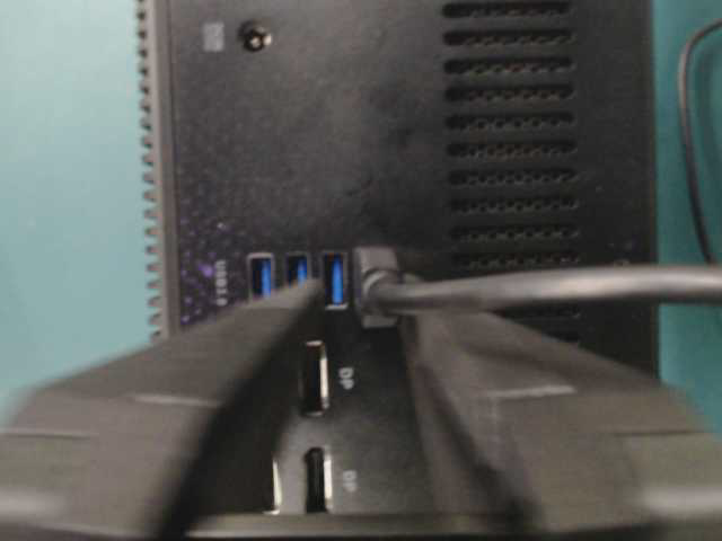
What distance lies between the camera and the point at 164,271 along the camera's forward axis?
15.4 cm

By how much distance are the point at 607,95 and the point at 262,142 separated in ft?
0.243

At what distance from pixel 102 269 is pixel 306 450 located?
16.5cm

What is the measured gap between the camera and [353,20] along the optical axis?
15.2 centimetres

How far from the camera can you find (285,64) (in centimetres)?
15.2

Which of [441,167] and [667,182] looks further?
[667,182]

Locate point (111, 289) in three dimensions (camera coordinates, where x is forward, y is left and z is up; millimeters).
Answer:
(303, 101, -3)

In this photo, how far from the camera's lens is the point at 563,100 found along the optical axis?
0.156m

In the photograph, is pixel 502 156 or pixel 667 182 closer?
pixel 502 156

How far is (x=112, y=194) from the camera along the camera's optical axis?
0.299 metres

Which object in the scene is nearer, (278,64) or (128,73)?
(278,64)

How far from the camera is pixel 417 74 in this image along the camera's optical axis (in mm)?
154

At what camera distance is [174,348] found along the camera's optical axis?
10.6 cm

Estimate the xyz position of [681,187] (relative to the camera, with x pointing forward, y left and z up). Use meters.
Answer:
(0.338, -0.151, 0.043)

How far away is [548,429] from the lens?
0.080 m

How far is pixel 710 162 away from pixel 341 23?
0.254m
